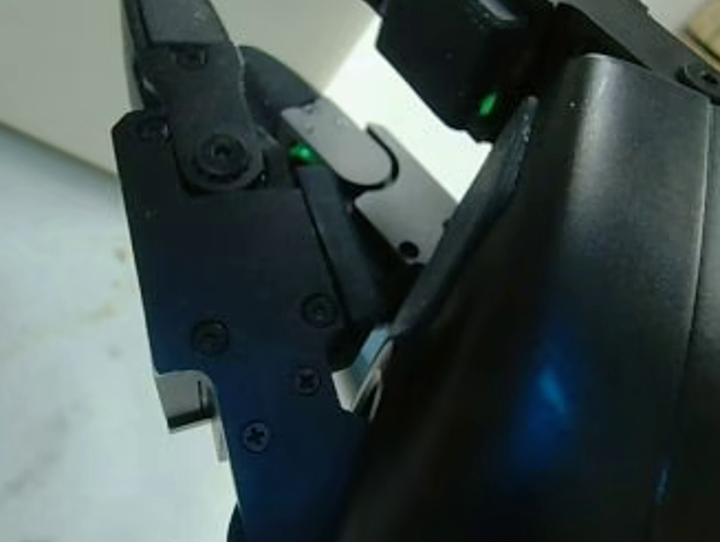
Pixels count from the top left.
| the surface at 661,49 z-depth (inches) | 3 |
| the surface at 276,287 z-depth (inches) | 3 |
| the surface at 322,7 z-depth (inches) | 8 |
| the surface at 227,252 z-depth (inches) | 3 |
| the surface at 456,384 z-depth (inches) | 2 |
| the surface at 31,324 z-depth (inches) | 7 |
